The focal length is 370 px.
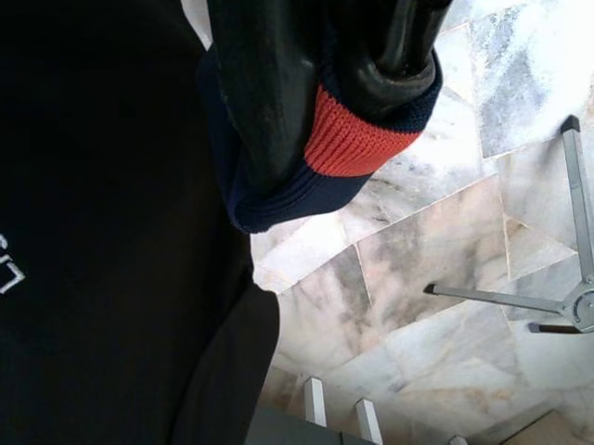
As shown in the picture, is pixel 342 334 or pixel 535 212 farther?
pixel 342 334

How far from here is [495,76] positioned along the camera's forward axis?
68.8 centimetres

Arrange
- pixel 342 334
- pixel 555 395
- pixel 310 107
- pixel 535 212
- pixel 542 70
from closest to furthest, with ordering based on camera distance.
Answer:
pixel 310 107 → pixel 542 70 → pixel 535 212 → pixel 342 334 → pixel 555 395

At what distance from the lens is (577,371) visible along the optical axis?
3.660 ft

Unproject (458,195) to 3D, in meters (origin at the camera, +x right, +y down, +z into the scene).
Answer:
(0.350, -0.070, 0.811)

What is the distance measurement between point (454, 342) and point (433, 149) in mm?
576

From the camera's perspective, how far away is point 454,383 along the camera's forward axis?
111.9 centimetres

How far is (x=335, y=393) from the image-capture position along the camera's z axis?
111.9 centimetres

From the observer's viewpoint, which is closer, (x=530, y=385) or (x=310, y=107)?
(x=310, y=107)

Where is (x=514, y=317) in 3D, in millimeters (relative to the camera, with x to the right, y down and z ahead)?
(584, 243, 997)

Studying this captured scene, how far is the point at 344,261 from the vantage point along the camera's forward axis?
885 millimetres

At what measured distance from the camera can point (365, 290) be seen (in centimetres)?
93.2

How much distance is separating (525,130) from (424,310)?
486 millimetres

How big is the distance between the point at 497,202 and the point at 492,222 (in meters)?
0.051

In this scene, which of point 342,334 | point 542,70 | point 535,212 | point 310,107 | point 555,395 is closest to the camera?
point 310,107

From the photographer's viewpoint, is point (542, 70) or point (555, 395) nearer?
point (542, 70)

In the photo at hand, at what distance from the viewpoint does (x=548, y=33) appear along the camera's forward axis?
65.8 cm

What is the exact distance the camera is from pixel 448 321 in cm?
99.3

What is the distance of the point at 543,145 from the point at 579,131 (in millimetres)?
62

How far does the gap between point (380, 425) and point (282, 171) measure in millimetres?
1345

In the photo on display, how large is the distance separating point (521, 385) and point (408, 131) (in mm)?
1359

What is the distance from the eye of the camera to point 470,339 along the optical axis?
103.2 cm

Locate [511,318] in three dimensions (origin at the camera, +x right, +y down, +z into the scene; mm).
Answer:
(577, 246, 998)
